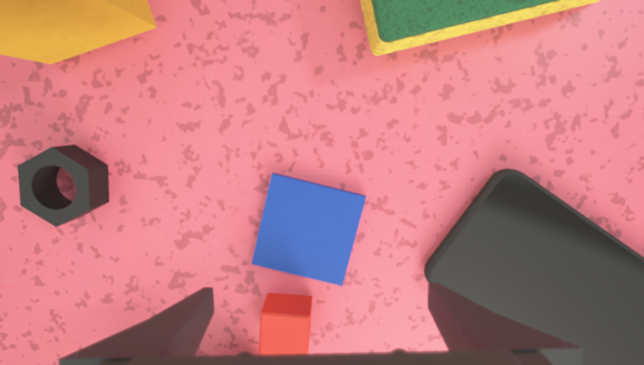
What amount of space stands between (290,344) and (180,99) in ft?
0.413

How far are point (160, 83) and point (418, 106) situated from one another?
0.123m

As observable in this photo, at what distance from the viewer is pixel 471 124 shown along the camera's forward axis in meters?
0.190

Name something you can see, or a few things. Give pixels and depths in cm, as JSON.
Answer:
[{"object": "nut", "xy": [47, 190], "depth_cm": 19.2}, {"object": "phone", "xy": [546, 269], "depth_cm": 19.2}, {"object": "block", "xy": [285, 324], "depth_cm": 18.4}, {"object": "tile", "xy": [307, 229], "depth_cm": 19.6}]

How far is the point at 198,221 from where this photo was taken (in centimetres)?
20.1

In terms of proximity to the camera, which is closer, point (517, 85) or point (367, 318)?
point (517, 85)

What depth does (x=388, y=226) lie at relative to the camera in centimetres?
19.9

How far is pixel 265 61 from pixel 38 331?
184 millimetres

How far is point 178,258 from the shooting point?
204mm

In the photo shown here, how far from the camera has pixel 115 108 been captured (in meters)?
0.193

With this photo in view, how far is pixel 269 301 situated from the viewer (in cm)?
19.6

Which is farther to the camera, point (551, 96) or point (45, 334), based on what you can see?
point (45, 334)

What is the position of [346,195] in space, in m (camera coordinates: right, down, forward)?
(0.012, 0.006, 0.193)

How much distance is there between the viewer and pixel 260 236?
19.7cm

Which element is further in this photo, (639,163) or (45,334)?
(45,334)

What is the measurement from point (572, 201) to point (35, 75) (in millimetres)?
265

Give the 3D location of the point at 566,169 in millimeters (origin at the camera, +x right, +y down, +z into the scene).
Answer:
(117, -6, 193)

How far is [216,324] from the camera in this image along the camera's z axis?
21.0 centimetres
